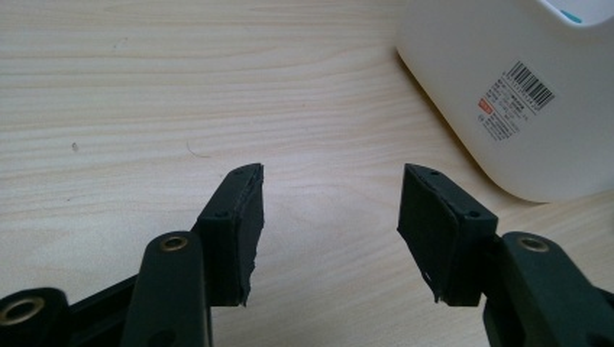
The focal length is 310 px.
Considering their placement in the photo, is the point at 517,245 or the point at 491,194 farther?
the point at 491,194

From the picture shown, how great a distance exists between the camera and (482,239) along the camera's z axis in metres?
0.072

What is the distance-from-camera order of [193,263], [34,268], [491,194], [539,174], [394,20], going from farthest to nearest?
[394,20] > [491,194] > [539,174] > [34,268] > [193,263]

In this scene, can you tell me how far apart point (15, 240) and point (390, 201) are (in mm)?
165

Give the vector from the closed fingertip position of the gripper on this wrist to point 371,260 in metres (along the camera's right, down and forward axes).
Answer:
(0.020, 0.034, 0.033)

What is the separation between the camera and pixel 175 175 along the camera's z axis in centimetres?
15.0

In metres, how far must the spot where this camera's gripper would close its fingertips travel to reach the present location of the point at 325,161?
0.062

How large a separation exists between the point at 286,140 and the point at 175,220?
7.1cm

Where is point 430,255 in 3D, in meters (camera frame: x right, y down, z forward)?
(0.034, 0.022, 0.084)

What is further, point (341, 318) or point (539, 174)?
point (539, 174)

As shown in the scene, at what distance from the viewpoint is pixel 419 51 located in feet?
0.681

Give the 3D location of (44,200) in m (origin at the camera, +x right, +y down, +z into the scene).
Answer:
(-0.110, 0.012, 0.131)

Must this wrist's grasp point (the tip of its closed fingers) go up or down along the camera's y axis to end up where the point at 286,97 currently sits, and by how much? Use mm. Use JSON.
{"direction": "up", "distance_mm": 53}

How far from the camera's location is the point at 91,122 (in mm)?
157

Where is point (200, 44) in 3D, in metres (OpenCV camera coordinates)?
(-0.070, -0.086, 0.207)

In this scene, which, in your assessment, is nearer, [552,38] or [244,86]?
[552,38]

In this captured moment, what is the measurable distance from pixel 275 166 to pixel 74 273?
0.313ft

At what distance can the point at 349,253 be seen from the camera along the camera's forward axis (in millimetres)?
145

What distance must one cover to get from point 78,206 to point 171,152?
1.78 inches

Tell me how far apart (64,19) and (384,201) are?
0.736 feet

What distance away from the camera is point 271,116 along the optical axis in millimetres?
183

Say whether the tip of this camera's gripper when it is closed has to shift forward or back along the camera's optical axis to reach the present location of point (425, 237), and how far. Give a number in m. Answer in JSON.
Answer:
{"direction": "back", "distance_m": 0.025}

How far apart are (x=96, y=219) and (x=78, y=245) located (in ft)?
0.039

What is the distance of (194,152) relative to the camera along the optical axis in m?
0.159

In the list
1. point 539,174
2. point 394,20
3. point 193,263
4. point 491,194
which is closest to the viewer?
point 193,263

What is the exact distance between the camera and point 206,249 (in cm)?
7.1

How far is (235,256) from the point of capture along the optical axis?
0.072m
